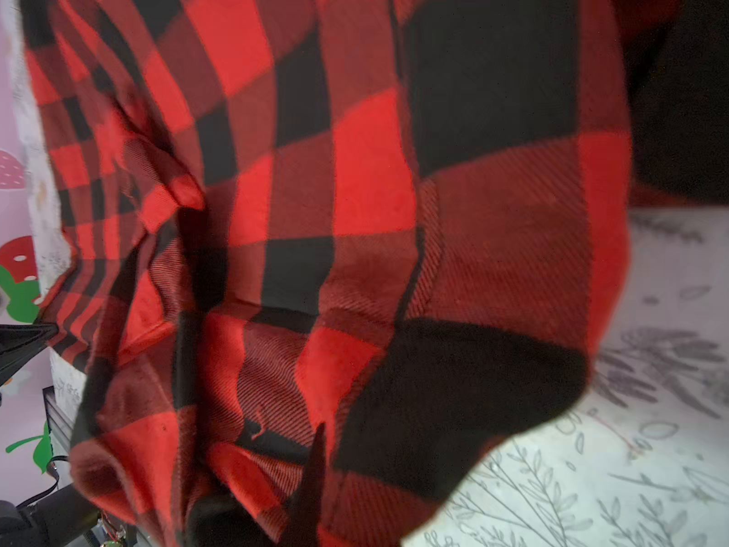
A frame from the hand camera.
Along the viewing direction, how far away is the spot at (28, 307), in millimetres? 536 mm
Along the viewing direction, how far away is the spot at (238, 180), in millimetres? 167 mm
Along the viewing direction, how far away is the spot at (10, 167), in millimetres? 502 mm
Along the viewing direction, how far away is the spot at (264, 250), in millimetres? 164 mm
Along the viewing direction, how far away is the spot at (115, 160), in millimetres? 230 mm
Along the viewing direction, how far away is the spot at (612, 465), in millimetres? 111 mm
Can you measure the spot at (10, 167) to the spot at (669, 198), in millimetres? 853 mm
